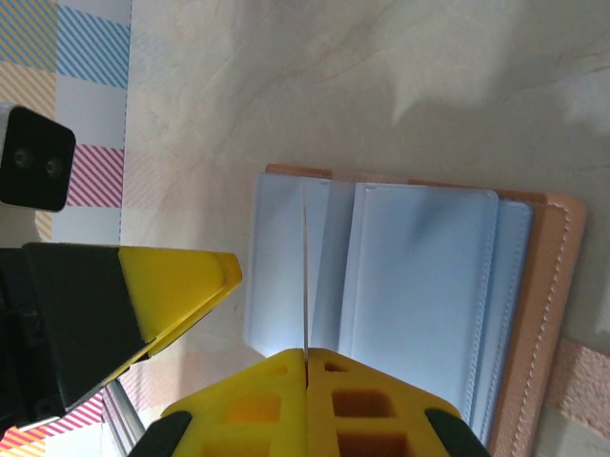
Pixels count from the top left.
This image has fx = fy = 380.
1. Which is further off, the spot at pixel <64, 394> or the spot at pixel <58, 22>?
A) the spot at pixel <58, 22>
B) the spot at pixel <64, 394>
A
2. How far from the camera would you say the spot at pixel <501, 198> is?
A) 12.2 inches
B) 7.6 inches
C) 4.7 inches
C
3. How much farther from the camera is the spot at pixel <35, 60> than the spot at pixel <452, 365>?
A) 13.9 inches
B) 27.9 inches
A
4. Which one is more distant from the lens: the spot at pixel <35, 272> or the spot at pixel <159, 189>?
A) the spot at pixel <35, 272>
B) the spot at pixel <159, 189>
B
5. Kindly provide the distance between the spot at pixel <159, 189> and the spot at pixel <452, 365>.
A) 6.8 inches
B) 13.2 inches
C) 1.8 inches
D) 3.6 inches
B
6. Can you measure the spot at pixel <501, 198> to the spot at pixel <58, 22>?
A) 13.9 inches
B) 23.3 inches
B
